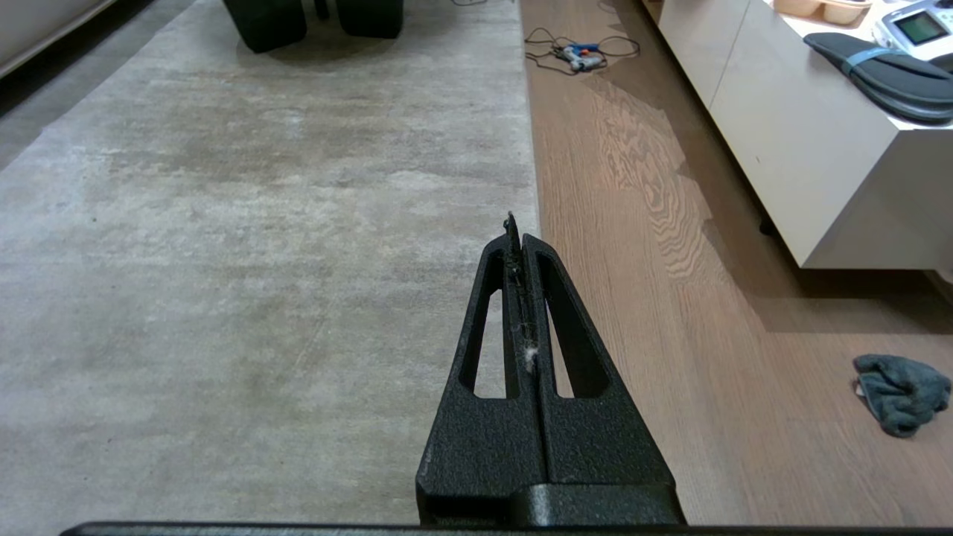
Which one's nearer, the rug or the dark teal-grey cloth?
The dark teal-grey cloth.
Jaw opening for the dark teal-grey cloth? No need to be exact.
11 centimetres.
